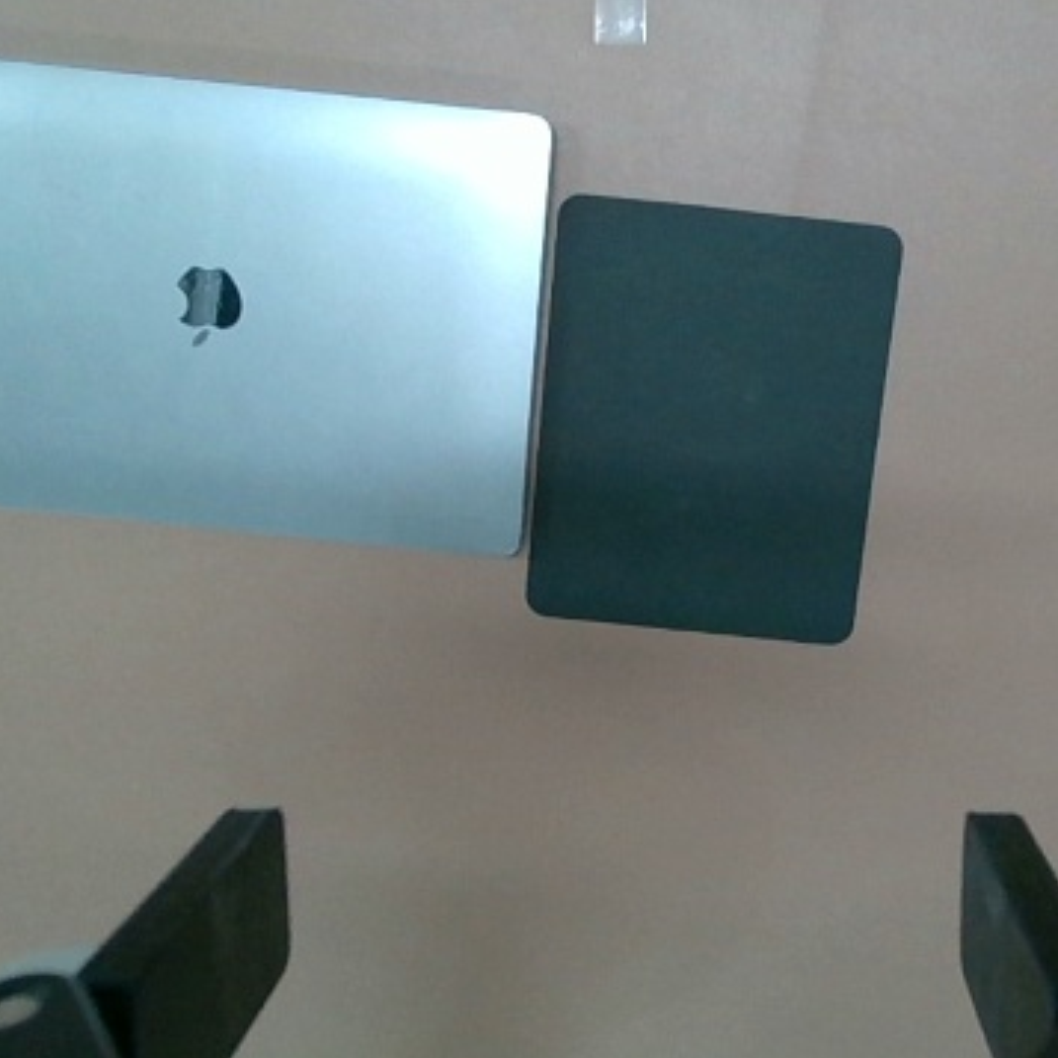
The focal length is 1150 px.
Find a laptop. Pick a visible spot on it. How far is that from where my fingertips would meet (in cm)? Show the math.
Where the fingertips would meet: pixel (627, 841), depth ~ 16.4 cm
Laptop: pixel (194, 303), depth ~ 53.4 cm
Ahead = object depth - fingertip depth = 53.4 - 16.4 = 37.0 cm
Right of the fingertips ~ -22.6 cm
Down from the fingertips ~ -11.0 cm
Total distance = sqrt(ahead**2 + right**2 + down**2) = sqrt(37.0**2 + (-22.6)**2 + (-11.0)**2) = 44.7 cm
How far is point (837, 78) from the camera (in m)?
0.528
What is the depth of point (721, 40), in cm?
52.5
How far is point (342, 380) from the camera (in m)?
0.541
